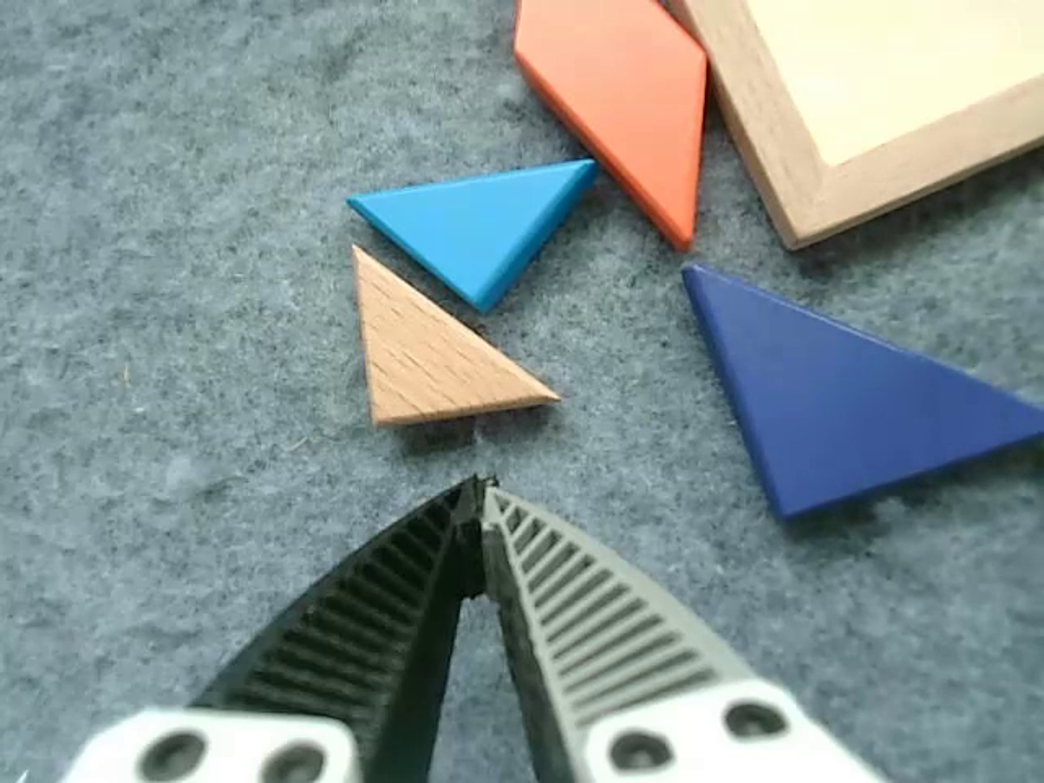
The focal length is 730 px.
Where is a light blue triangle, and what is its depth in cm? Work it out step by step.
Location: (477, 229)
Edges: (471, 179), (491, 308)
Span in the image = √((491 - 471)² + (308 - 179)²) = 131 px
Physical span ≈ 2.4 cm
Depth = focal length × physical span / span in the image = 730 × 2.4 / 131 = 13.4 cm
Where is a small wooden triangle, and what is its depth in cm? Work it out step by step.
Location: (433, 371)
Edges: (382, 424), (458, 321)
Span in the image = √((458 - 382)² + (424 - 321)²) = 128 px
Physical span ≈ 2.3 cm
Depth = focal length × physical span / span in the image = 730 × 2.3 / 128 = 13.1 cm
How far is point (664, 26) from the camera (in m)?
0.131
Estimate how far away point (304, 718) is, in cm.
7.4
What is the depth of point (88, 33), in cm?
16.2
